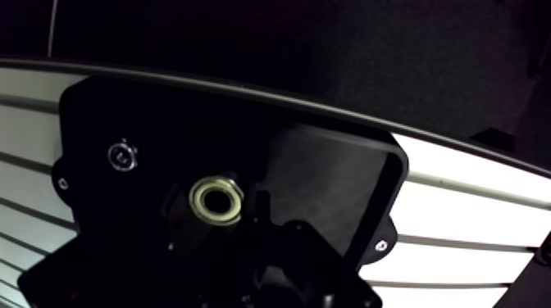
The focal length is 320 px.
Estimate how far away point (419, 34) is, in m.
0.997
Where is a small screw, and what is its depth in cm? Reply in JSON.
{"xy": [381, 246], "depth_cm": 19.7}
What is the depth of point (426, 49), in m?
1.021
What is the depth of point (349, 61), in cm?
106.1
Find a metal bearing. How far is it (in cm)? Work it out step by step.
Pixel: (211, 184)
Edges: (188, 201), (242, 201)
Size in the image = 242 − 188 = 54 px
Physical size ≈ 3.2 cm
Depth = focal length × physical size / size in the image = 320 × 3.2 / 54 = 19.0 cm
